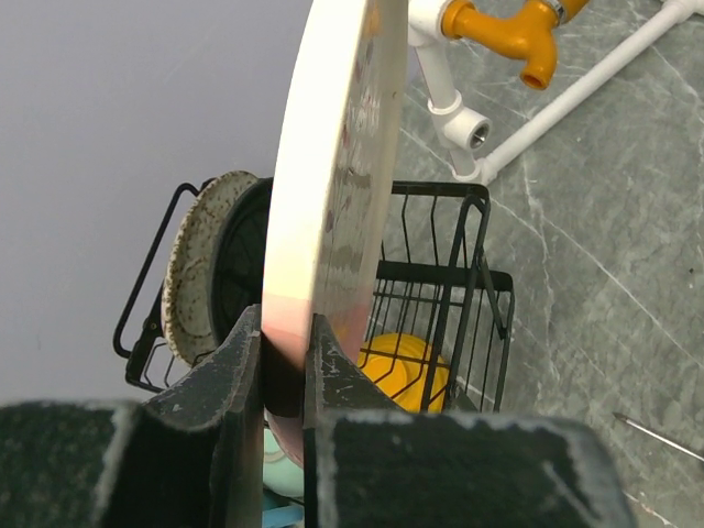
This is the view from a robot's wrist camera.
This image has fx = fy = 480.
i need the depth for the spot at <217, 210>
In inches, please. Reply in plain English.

In this image, the depth of the spot at <217, 210> is roughly 15.4in.

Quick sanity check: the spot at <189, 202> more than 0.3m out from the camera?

Yep.

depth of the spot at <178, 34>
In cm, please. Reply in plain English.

From the viewpoint of this photo, the spot at <178, 34> is 46.1cm away.

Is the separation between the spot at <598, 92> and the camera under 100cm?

Yep.

